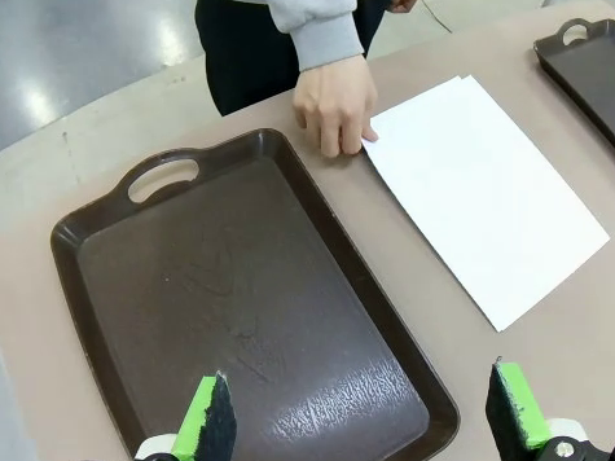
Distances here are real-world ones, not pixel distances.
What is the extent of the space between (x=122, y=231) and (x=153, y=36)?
169.7 cm

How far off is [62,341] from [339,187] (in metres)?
0.349

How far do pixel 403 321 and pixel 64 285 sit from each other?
344 mm

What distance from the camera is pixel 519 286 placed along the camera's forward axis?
0.481 metres

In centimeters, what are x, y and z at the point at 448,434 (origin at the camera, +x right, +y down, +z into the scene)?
(12.7, 18.9, 38.9)

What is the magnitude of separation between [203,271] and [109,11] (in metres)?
2.036

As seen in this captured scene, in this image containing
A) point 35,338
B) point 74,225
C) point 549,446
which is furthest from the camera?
point 74,225

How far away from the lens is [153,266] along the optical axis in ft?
1.544

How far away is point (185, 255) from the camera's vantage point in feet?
1.566

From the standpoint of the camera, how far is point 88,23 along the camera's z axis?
1911mm

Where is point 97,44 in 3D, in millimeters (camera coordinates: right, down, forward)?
(-952, -825, 1842)

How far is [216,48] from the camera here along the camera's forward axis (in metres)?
0.735

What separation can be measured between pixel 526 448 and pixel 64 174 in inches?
68.41

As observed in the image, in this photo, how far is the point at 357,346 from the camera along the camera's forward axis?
0.444 metres

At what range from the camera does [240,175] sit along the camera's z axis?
0.521m

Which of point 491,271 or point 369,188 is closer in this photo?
point 491,271

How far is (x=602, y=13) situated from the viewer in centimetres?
74.3

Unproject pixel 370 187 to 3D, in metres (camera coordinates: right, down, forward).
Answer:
(0.072, -0.050, 0.527)

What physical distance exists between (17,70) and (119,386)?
6.515 feet

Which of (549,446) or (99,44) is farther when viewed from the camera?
(99,44)

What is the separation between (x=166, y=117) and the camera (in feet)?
5.456

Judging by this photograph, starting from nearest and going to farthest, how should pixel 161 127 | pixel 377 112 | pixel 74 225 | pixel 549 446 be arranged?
pixel 549 446 < pixel 74 225 < pixel 377 112 < pixel 161 127

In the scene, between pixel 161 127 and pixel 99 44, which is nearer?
pixel 161 127
